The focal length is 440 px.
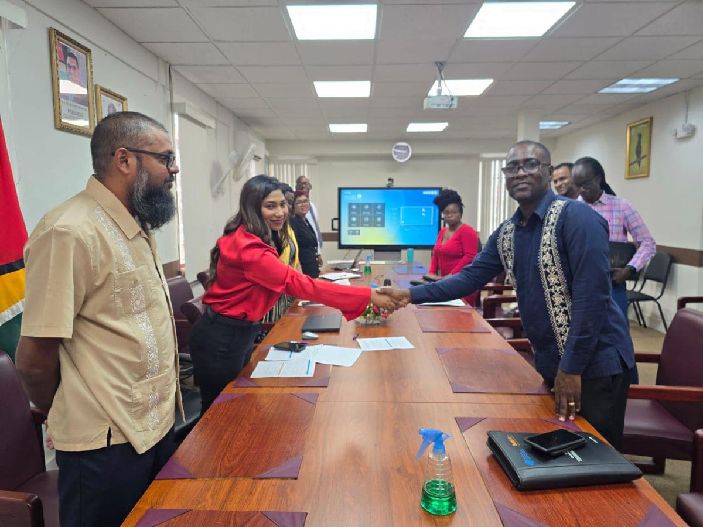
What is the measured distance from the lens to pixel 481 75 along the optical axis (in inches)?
170

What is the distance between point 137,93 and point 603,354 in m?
3.72

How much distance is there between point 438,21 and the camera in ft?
9.97

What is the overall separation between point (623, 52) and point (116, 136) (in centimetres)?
411

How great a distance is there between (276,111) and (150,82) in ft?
7.67

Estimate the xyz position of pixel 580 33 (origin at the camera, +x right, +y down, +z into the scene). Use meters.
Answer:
(1.71, -1.73, 3.29)

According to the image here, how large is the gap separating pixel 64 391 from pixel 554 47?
3995 millimetres

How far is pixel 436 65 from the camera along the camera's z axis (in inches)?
156

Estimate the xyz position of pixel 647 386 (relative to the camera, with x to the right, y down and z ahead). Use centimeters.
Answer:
(119, 50, 177)

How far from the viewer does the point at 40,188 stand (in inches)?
97.3

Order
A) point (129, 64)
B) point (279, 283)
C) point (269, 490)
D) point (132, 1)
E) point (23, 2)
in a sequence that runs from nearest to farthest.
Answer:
point (269, 490)
point (279, 283)
point (23, 2)
point (132, 1)
point (129, 64)

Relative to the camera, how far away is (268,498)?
3.34 feet

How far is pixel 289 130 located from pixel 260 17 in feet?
14.6

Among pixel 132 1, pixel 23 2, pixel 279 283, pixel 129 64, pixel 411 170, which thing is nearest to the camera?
pixel 279 283

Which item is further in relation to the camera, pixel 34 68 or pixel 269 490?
pixel 34 68

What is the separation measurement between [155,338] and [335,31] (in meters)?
2.78

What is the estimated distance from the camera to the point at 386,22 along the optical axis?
306 centimetres

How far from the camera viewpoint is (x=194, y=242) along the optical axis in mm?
4902

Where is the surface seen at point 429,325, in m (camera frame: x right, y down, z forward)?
(0.44, 0.35, 2.50)

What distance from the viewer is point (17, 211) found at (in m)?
2.02

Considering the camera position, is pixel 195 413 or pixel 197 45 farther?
pixel 197 45

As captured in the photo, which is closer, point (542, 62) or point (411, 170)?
point (542, 62)

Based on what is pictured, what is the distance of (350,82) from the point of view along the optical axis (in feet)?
15.1
